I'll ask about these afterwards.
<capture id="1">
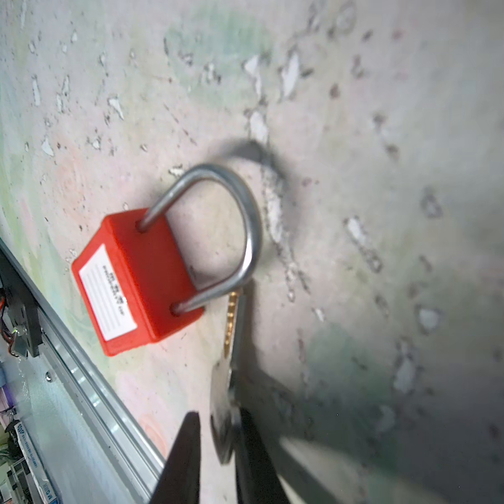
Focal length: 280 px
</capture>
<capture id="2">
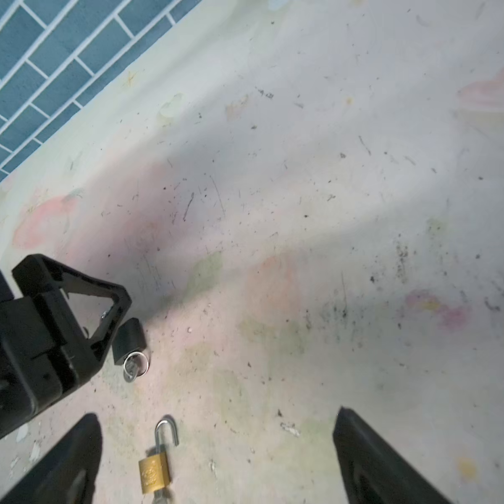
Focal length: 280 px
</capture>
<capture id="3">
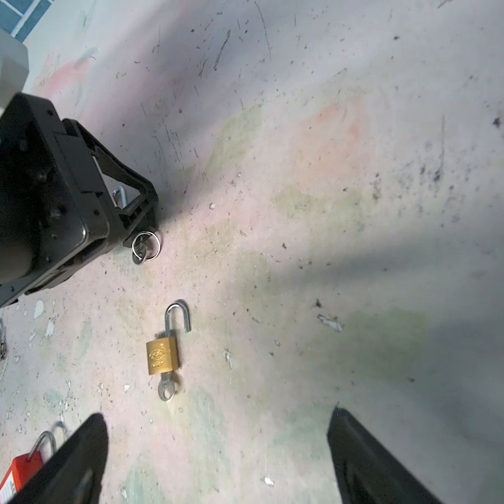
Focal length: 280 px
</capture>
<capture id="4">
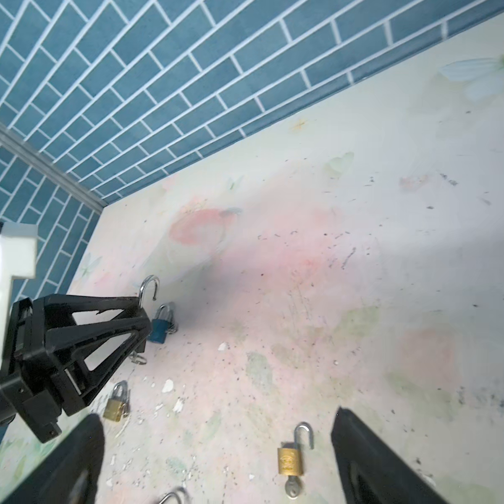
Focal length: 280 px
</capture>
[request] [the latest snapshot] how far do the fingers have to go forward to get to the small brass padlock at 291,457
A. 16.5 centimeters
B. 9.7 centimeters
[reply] B
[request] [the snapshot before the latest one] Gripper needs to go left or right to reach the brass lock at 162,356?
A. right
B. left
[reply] B
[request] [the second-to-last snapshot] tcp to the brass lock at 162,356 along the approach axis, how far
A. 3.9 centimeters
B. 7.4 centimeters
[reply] B
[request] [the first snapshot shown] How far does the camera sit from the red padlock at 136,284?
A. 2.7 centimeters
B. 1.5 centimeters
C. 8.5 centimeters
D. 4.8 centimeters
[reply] C
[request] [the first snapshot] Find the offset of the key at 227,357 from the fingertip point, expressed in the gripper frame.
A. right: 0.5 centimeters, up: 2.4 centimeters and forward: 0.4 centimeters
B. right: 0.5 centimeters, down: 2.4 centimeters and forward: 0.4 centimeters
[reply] A
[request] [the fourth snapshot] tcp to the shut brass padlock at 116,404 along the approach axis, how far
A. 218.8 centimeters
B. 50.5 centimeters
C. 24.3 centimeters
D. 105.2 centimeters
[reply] C
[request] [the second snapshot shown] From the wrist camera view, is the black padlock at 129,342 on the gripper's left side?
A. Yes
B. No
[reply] A
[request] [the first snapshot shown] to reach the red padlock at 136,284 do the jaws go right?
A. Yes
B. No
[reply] B
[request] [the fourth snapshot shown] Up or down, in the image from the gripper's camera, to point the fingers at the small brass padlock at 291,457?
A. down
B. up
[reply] A
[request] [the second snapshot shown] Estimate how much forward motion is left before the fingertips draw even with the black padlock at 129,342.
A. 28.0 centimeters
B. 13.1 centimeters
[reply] B
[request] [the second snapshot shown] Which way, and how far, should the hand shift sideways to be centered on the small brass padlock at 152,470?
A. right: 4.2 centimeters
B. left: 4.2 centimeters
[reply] B
